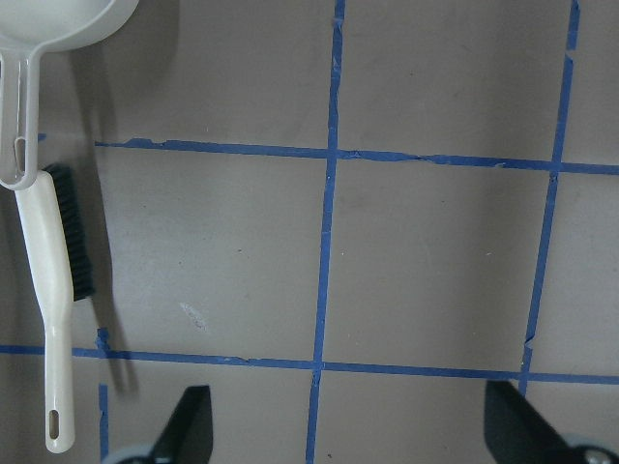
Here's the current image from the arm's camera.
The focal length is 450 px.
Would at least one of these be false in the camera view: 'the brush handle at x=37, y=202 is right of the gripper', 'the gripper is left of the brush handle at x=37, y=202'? yes
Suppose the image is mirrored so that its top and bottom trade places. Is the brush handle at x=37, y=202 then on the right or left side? left
